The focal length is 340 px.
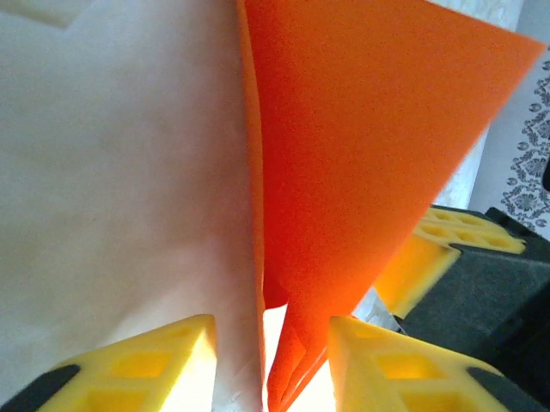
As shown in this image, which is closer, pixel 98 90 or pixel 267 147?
pixel 98 90

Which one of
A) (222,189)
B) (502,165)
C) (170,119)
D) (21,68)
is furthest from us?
(502,165)

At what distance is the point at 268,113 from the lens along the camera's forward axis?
4.06 inches

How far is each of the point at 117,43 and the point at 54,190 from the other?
3.5cm

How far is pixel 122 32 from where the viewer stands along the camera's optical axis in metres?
0.07

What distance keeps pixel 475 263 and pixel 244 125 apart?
0.299 feet

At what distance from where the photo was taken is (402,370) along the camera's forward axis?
73 mm

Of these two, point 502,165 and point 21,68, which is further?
point 502,165

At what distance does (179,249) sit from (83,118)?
4.6 centimetres

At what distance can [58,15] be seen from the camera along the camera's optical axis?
0.211 ft

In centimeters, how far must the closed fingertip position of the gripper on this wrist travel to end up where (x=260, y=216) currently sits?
4.3

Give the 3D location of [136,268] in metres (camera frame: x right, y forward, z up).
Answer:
(-0.037, 0.094, -0.016)

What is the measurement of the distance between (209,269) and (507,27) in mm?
483

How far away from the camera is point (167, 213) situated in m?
0.10

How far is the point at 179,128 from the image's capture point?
0.302ft

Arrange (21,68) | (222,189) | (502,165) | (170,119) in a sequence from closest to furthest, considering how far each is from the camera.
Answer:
(21,68)
(170,119)
(222,189)
(502,165)

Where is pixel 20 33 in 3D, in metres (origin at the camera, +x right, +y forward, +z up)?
(-0.045, 0.061, 0.032)

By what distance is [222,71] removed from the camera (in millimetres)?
98

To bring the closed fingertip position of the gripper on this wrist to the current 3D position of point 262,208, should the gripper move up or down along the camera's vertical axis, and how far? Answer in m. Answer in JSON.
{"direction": "up", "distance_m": 0.035}

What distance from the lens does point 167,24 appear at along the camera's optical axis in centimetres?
8.1

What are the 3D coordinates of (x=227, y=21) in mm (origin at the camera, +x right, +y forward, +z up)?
(-12, 95, 53)

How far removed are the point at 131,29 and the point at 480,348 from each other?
15.6cm

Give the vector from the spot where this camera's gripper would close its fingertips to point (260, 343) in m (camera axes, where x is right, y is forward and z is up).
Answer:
(-0.005, 0.061, -0.028)

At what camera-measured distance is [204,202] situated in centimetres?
10.7

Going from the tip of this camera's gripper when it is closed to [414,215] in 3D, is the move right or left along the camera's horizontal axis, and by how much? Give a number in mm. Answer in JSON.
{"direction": "right", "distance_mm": 42}

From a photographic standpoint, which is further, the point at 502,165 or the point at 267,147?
the point at 502,165

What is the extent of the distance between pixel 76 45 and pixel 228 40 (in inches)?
1.67
